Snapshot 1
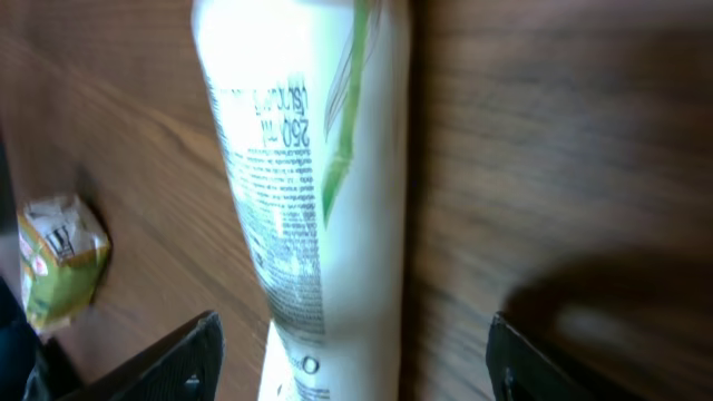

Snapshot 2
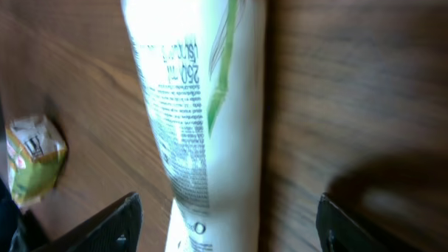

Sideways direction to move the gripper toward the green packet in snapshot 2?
left
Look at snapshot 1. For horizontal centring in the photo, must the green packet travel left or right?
right
